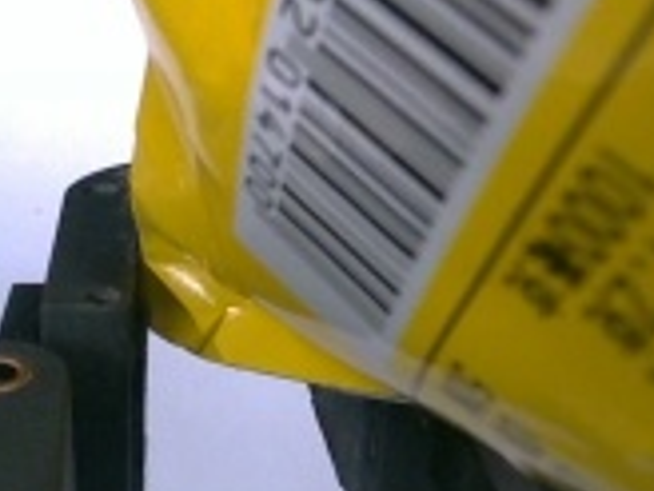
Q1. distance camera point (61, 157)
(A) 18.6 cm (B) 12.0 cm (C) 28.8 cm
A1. (C) 28.8 cm

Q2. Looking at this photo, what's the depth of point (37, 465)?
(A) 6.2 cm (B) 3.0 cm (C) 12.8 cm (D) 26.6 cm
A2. (A) 6.2 cm

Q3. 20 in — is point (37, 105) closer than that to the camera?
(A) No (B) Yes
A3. (B) Yes

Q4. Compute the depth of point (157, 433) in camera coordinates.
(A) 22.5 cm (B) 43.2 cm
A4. (A) 22.5 cm

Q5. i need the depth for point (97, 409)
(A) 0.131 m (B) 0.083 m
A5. (B) 0.083 m

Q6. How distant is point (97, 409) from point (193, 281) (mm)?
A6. 16 mm.

